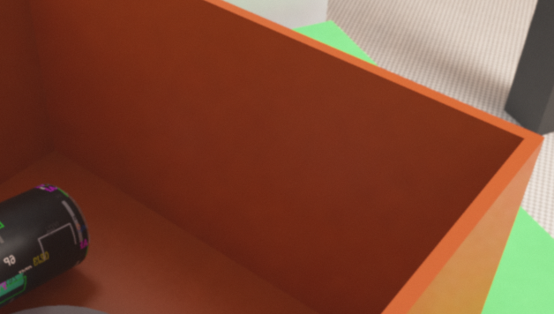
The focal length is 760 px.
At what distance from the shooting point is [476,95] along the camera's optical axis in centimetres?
226.8

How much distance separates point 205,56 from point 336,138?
0.10 m

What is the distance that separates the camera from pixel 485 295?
0.45m

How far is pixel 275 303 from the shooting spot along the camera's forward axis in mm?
565

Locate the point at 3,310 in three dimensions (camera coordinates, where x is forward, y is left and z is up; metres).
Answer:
(0.546, 0.197, -0.110)

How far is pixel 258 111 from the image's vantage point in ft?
1.60

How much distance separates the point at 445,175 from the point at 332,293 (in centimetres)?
15.5

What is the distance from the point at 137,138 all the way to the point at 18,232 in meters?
0.12

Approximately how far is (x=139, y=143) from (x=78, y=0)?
0.12 metres

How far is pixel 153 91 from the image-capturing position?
545 mm

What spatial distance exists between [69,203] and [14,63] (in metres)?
0.13

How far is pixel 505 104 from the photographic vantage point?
7.355 feet

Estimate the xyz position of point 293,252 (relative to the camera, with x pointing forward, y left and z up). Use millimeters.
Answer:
(542, -11, -68)

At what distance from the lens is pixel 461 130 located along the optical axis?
1.309ft

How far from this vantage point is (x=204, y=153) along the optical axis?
0.55 meters

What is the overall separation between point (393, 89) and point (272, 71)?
0.274ft

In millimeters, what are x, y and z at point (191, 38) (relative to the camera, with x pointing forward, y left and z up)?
(491, 55, 76)

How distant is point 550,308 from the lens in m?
0.58
